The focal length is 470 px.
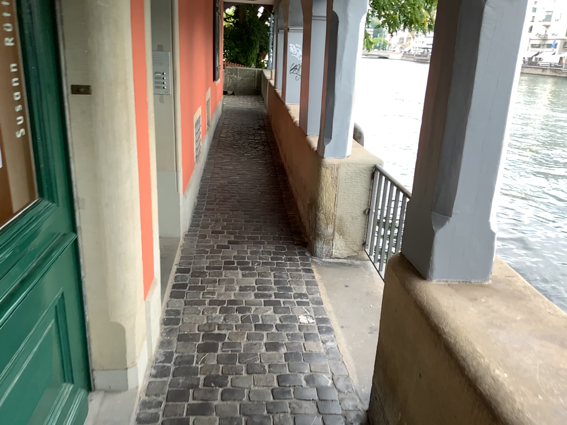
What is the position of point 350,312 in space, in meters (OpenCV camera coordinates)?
(0.42, 0.59, 2.80)

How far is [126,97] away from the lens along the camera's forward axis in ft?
5.50

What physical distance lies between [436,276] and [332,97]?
6.41 ft

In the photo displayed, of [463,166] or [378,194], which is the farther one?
[378,194]

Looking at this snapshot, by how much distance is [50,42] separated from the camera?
58.0 inches

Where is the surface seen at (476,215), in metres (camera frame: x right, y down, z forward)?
(0.64, 0.01, 1.52)

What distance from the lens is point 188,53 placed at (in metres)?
3.71

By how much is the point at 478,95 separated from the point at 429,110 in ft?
0.56

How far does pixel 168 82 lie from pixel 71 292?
1.69m

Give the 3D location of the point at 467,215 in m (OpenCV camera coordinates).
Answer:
(0.61, 0.01, 1.51)

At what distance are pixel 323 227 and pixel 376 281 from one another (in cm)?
55

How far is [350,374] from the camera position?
7.40ft

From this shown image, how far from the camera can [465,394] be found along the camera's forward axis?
115cm

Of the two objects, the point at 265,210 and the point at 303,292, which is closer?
the point at 303,292

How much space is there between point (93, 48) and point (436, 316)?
1.39 meters

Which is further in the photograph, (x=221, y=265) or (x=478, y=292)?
(x=221, y=265)

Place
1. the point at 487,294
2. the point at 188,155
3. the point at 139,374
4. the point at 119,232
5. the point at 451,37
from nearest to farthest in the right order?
the point at 451,37
the point at 487,294
the point at 119,232
the point at 139,374
the point at 188,155

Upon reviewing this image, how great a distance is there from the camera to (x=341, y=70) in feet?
10.2

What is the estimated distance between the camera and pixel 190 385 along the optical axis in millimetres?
2098

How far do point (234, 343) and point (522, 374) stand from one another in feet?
5.14

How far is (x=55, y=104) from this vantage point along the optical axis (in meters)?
1.51

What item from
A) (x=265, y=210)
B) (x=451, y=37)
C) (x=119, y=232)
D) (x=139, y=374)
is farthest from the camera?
(x=265, y=210)

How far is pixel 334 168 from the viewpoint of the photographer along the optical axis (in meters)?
3.32
